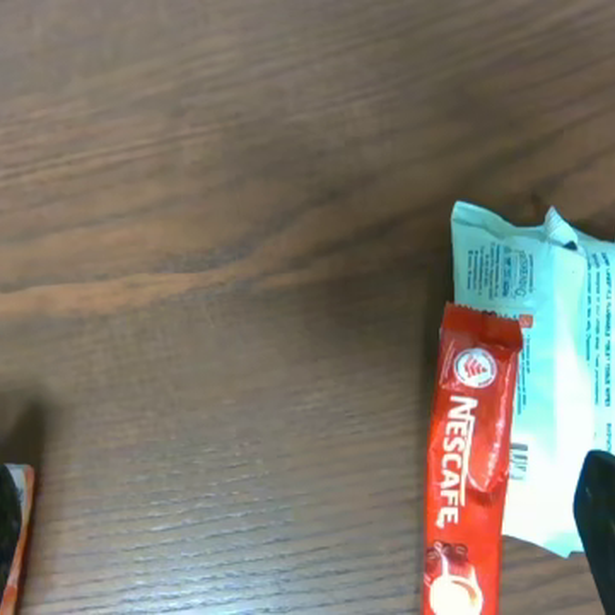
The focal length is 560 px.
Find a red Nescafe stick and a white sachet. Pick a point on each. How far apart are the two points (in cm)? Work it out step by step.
Red Nescafe stick: pixel (470, 462), depth ≈ 19.9 cm
White sachet: pixel (583, 342), depth ≈ 20.7 cm
Difference in the image plane ≈ 6.2 cm
Depth difference = 20.7 - 19.9 = 0.8 cm
Total distance = √(difference in the image plane² + depth difference²) = √(6.2² + 0.8²) = 6.3 cm
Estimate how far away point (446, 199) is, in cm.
25.4
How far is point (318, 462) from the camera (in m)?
0.232
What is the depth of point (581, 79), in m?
0.261
